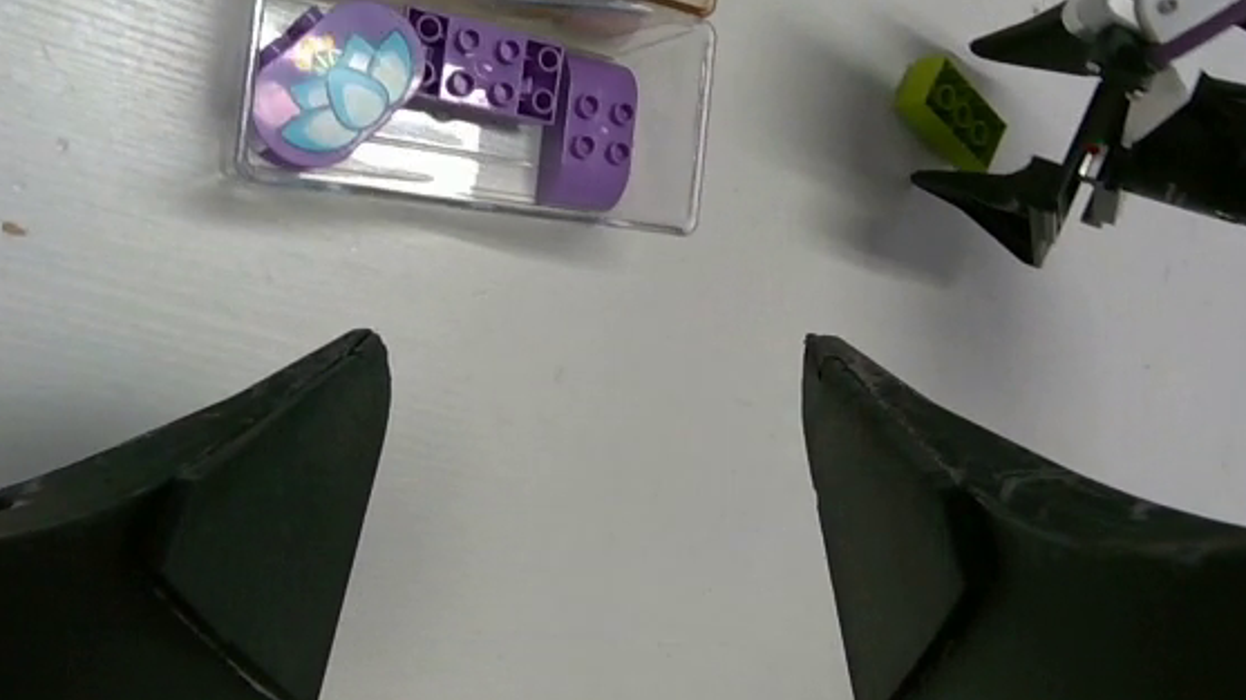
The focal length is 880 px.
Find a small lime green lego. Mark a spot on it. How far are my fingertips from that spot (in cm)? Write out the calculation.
Where the fingertips would meet: pixel (591, 353), depth: about 14.9 cm
Small lime green lego: pixel (940, 101), depth: about 45.8 cm
Ahead = object depth - fingertip depth = 45.8 - 14.9 = 30.9 cm
Right of the fingertips: about 17.1 cm
Down from the fingertips: about -9.7 cm
Distance = sqrt(ahead^2 + right^2 + down^2) = sqrt(30.9^2 + 17.1^2 + (-9.7)^2) = 36.6 cm
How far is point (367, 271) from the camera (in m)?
0.33
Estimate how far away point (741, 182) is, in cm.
41.8
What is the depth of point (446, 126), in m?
0.34
